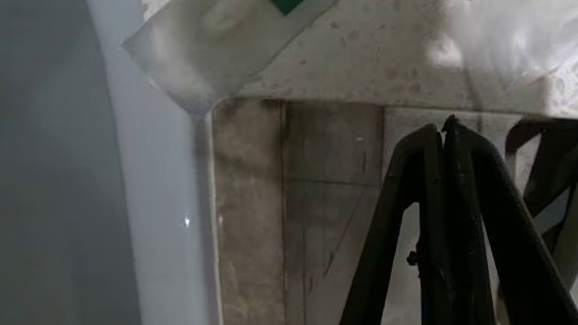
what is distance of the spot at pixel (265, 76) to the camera 25.3 centimeters
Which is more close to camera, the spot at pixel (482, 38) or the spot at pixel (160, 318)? the spot at pixel (482, 38)
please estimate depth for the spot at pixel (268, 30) 24.5 centimeters
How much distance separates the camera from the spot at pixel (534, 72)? 22.4 centimeters
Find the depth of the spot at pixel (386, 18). 23.6 centimeters
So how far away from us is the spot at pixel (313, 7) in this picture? 24.0 centimeters
